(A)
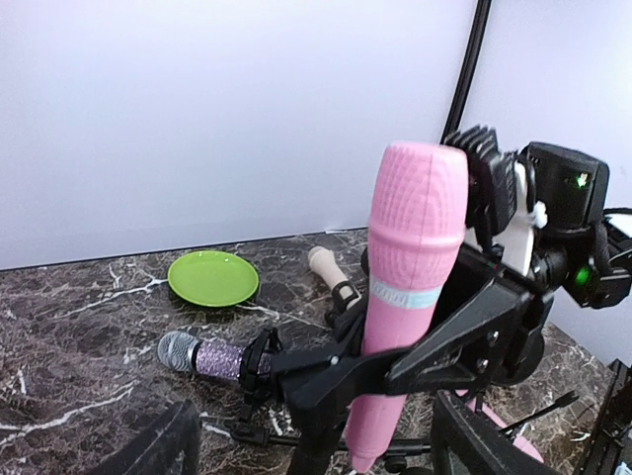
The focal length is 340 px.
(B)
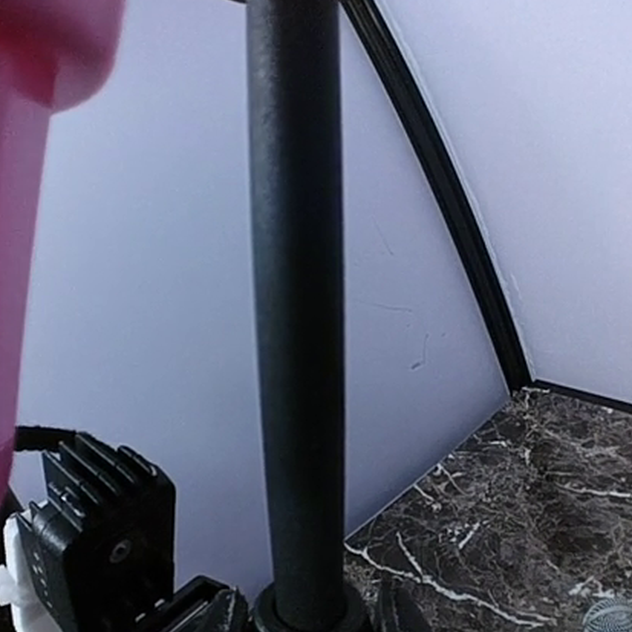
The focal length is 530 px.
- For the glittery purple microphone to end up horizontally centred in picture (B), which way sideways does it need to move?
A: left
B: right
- A
